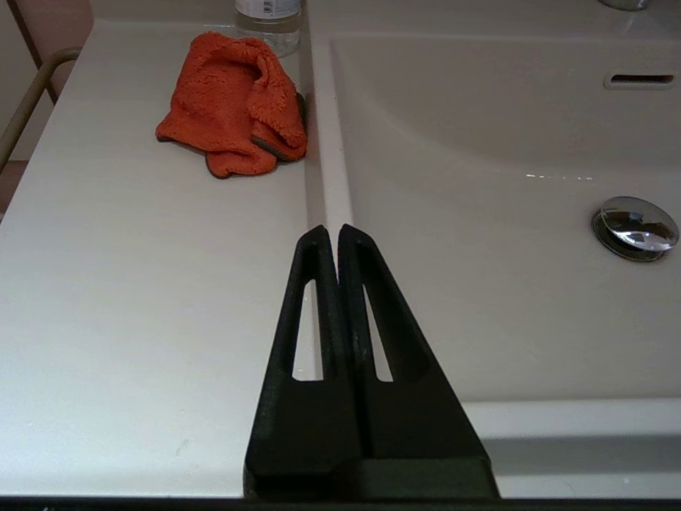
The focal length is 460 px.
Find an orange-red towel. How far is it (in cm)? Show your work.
Pixel: (233, 118)
Edges: (216, 176), (268, 48)
Apparent size = √((268 − 216)² + (176 − 48)²) = 138 px
True size ≈ 10.5 cm
Depth = focal length × true size / apparent size = 460 × 10.5 / 138 = 35.0 cm
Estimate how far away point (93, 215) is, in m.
0.334
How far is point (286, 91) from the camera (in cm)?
34.9
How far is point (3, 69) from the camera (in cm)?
55.7
